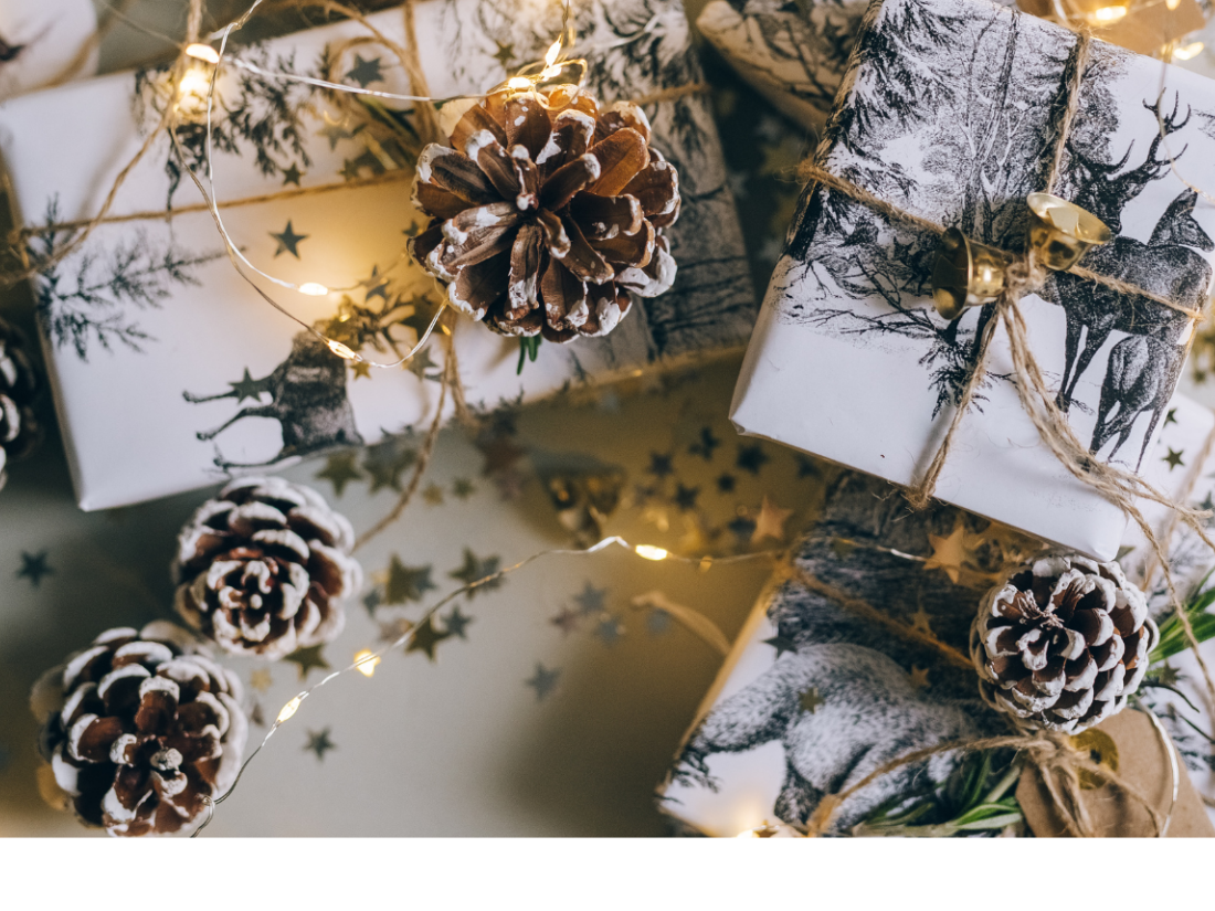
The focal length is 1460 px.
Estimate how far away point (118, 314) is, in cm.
36.4
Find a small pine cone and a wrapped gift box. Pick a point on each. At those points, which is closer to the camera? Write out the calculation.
Small pine cone: at (547, 214), depth ≈ 32.5 cm
Wrapped gift box: at (341, 231), depth ≈ 36.9 cm
Comparison: 32.5 < 36.9
Closer: small pine cone
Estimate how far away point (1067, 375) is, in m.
0.34
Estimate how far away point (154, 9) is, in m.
0.41
